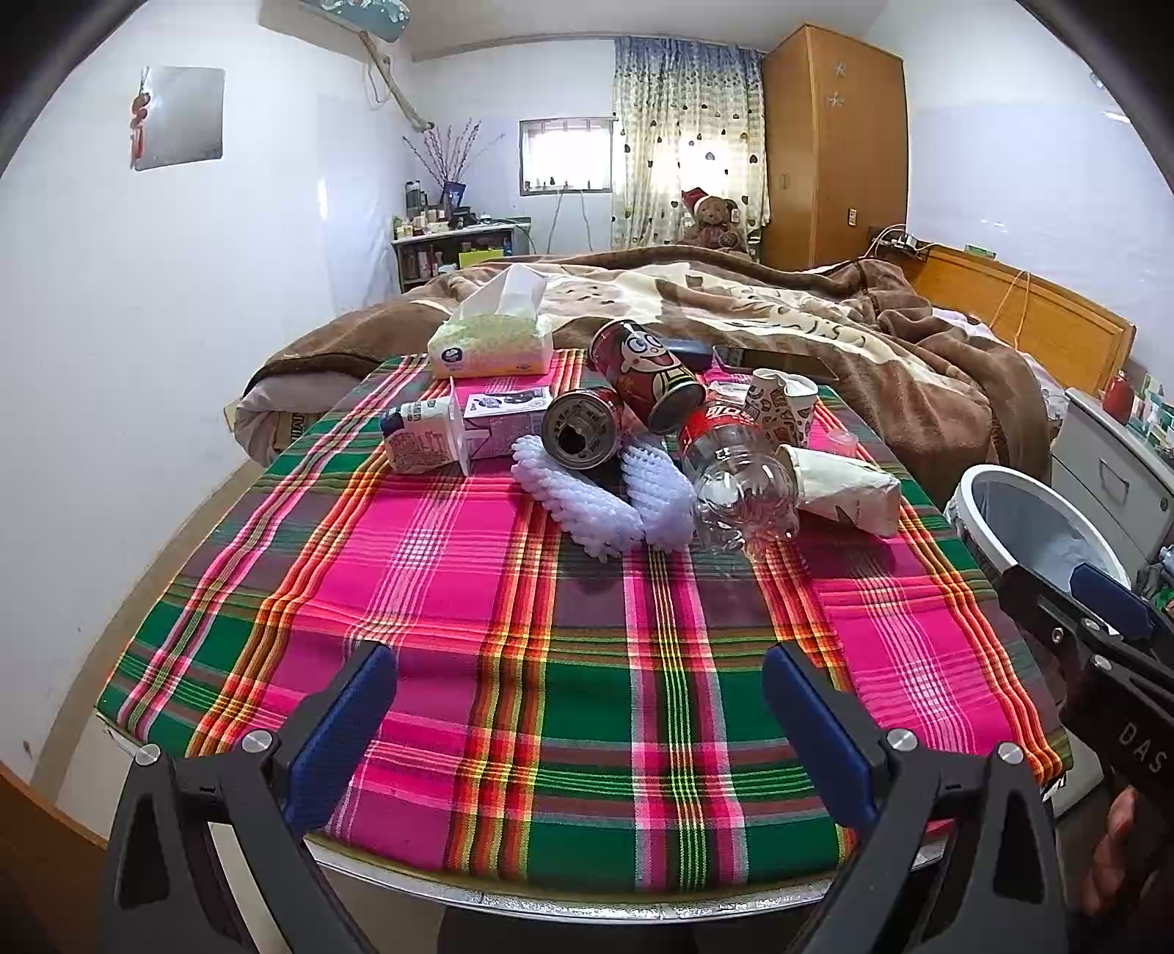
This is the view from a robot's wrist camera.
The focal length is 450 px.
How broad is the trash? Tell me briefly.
About 3.5 cm across.
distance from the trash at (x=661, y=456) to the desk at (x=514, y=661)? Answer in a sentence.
I'd say 15.7 cm.
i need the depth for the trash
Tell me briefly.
Roughly 28.1 cm from the viewpoint.
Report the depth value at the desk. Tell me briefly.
19.6 cm.
